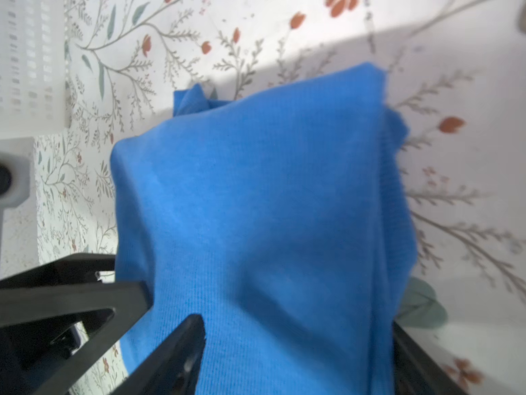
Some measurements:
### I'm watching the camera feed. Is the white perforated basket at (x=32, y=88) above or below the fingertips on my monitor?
Above

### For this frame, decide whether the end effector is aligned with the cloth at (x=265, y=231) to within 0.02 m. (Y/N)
N

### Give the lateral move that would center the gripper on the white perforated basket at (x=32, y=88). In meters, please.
Left by 0.297 m

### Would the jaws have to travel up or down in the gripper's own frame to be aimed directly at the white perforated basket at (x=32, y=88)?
Up

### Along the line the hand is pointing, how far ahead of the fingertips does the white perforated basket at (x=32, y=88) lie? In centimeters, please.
Approx. 23.1 cm

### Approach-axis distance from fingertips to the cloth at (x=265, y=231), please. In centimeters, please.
Approx. 2.3 cm

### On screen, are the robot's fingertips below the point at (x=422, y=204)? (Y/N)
Y

